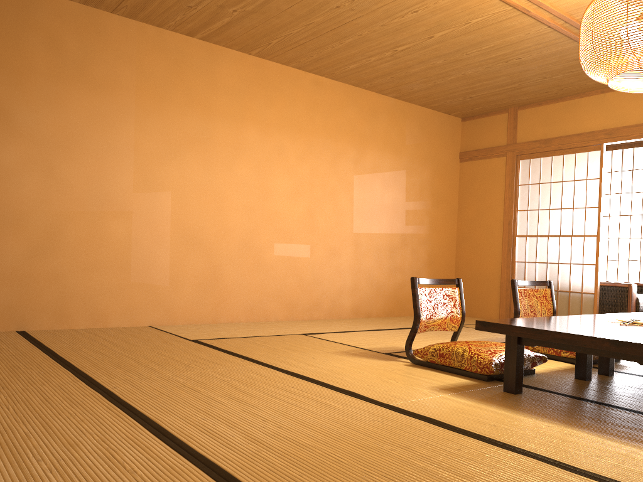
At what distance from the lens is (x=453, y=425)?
2196 millimetres

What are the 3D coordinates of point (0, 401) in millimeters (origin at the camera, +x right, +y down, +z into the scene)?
(-1287, 599, 2235)

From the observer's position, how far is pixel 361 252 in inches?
240

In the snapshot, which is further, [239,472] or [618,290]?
[618,290]

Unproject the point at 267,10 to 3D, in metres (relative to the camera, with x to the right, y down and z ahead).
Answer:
(-0.41, -1.84, 4.25)

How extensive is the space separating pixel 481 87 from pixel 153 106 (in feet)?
10.9

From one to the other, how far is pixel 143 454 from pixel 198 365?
4.56 feet

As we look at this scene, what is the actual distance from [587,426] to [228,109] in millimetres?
3947

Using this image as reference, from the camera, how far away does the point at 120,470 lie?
5.25ft

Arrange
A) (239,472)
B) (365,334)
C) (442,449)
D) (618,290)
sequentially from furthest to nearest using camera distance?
(618,290)
(365,334)
(442,449)
(239,472)

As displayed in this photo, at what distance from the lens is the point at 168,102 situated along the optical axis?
4.72m

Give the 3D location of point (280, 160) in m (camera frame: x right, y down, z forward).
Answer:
(-0.39, -0.90, 5.43)

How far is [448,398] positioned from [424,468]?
0.95 m

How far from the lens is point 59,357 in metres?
3.17

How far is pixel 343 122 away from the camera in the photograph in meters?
5.90

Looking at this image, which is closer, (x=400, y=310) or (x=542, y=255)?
(x=400, y=310)

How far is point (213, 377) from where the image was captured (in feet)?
9.34

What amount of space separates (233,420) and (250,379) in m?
0.72

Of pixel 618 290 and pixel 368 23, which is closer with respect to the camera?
pixel 368 23

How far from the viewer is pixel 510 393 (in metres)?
2.80

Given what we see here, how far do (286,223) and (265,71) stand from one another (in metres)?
1.46

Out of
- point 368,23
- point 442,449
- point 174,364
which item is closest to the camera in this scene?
point 442,449

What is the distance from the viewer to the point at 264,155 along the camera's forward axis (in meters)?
5.31
